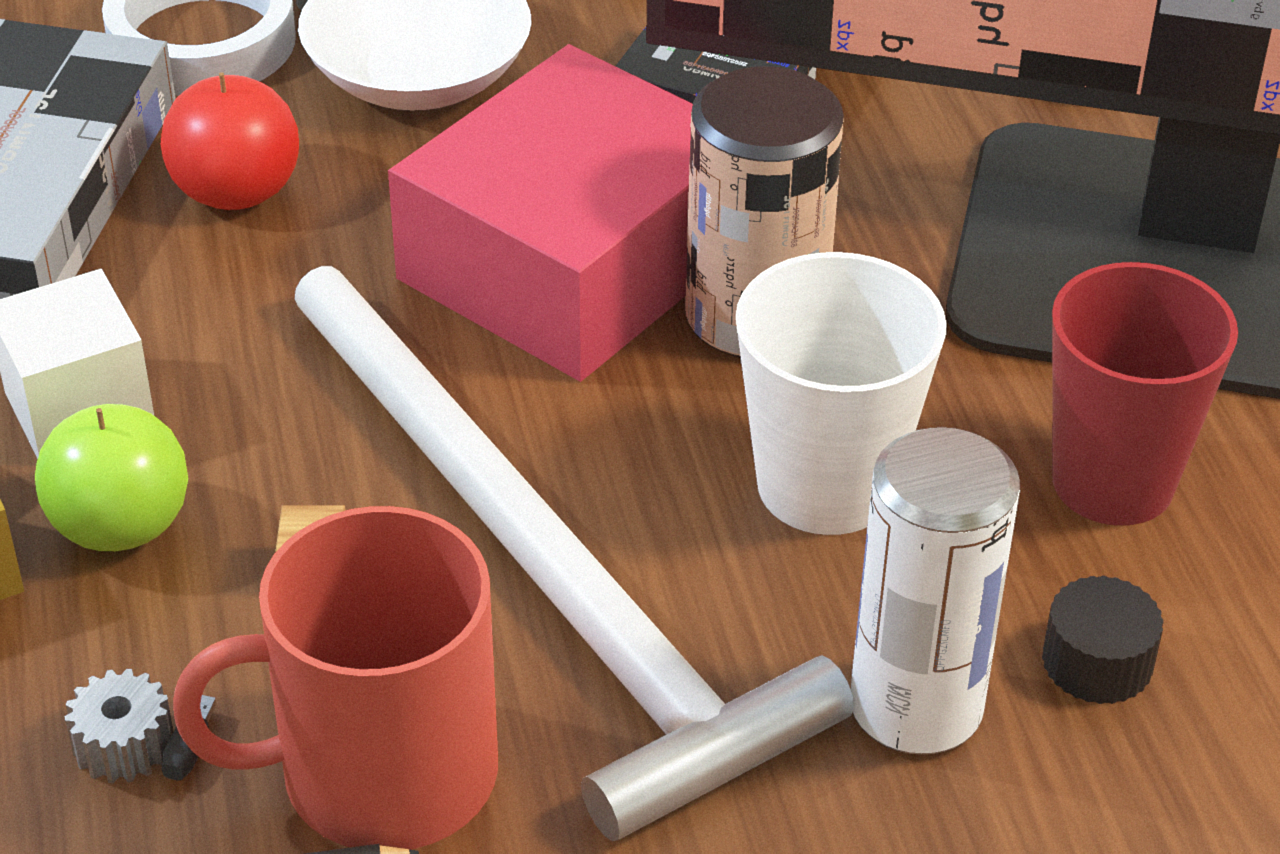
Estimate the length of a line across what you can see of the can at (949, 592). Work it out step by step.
True size: about 5.1 cm
Edge pixels: (862, 583), (1001, 598)
Apparent size = sqrt((1001 - 862)^2 + (598 - 583)^2) = 140 px
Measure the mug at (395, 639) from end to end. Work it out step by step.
True size: about 12.6 cm
Edge pixels: (292, 803), (463, 534)
Apparent size = sqrt((463 - 292)^2 + (803 - 534)^2) = 319 px
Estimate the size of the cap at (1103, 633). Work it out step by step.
True size: about 5.2 cm
Edge pixels: (1091, 701), (1114, 577)
Apparent size = sqrt((1114 - 1091)^2 + (701 - 577)^2) = 126 px
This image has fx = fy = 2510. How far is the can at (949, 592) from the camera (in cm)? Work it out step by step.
Distance from the camera = focal length * true size / apparent size = 2510 * 5.1 / 140 = 91.4 cm
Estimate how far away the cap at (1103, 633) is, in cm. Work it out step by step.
Distance from the camera = focal length * true size / apparent size = 2510 * 5.2 / 126 = 103.6 cm
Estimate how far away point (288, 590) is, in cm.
93.4
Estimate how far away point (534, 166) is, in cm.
114.6
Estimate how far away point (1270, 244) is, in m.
1.198
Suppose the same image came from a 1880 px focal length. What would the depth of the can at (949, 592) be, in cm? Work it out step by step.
Distance from the camera = focal length * true size / apparent size = 1880 * 5.1 / 140 = 68.5 cm
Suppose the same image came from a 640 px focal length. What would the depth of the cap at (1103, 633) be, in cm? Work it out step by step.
Distance from the camera = focal length * true size / apparent size = 640 * 5.2 / 126 = 26.4 cm
